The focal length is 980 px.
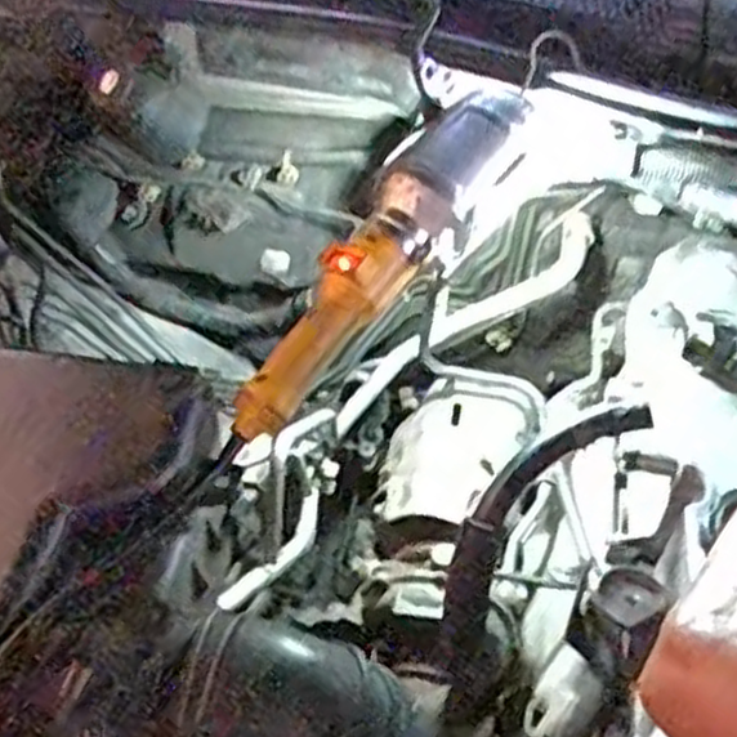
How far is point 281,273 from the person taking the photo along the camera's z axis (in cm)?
99.9

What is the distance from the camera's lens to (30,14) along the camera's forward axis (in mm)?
862

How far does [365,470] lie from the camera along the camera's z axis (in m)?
1.11

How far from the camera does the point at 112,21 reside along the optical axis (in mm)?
835

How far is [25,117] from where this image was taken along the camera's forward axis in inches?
35.63

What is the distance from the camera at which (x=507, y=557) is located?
2.534ft

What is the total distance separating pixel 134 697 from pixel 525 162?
0.41m

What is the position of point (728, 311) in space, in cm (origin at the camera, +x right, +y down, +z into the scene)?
(25.9, -4.1, 70.1)

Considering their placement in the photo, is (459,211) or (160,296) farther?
(160,296)

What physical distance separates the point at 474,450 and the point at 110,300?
1.362 ft

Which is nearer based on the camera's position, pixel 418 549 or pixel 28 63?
pixel 418 549

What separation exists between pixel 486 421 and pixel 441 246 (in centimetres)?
19.0

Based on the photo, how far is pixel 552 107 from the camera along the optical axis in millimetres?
693

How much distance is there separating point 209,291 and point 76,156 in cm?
19.6

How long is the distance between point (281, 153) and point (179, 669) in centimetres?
53.1

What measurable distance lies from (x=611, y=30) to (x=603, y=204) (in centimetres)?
21.1

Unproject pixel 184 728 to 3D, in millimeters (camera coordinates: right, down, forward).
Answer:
(-92, 181, 501)

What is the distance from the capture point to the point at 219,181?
3.099ft

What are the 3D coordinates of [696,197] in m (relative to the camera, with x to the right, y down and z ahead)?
(0.243, -0.127, 0.722)

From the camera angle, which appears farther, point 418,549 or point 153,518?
point 418,549

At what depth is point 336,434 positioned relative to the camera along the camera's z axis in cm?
94.7

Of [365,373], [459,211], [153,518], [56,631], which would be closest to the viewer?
[56,631]

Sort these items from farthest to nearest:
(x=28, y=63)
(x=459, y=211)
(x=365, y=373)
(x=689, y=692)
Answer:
(x=365, y=373) > (x=28, y=63) > (x=459, y=211) > (x=689, y=692)
